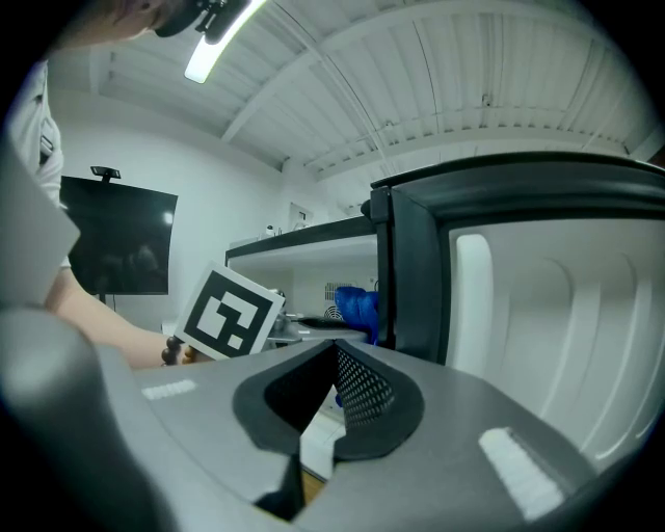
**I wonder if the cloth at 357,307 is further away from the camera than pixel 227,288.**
yes

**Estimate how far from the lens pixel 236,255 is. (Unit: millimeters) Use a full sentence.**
Seen from the camera, pixel 236,255 lies at a depth of 315mm.

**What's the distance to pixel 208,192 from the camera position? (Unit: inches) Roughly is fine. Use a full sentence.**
The distance from the camera to pixel 208,192 is 52in.

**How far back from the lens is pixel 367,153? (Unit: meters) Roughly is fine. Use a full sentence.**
Along the camera's viewing axis, pixel 367,153 is 2.01m out.

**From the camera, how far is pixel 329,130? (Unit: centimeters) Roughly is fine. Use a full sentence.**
Pixel 329,130 appears at a camera distance of 163cm.

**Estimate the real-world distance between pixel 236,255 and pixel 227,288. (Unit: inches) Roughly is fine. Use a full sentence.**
The straight-line distance between pixel 236,255 and pixel 227,288 is 10in.

